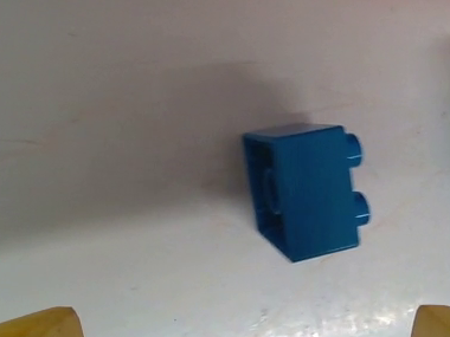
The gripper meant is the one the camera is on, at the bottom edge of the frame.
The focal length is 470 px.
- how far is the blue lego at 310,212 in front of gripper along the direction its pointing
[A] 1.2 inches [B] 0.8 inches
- A
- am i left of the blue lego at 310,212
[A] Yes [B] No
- A
